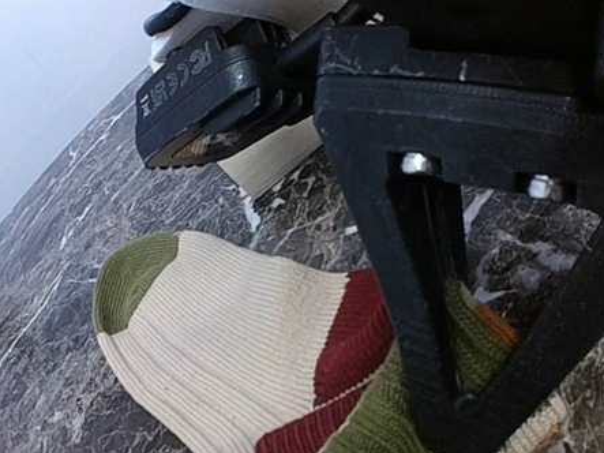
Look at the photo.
From the lens, the surface at <303, 133> is about 211 mm away.
In this photo, of the surface at <419, 193> and the surface at <60, 10>, the one closer to the camera is the surface at <419, 193>.
The distance separating the surface at <176, 336> and the surface at <222, 227> is roughly 60 mm.
The distance from the camera to the surface at <82, 118> comes out to 544 mm.
The camera is separated from the surface at <44, 71> by 494 mm.
From the camera's viewpoint, the farther of the surface at <176, 336> and the surface at <222, 227> is the surface at <222, 227>.
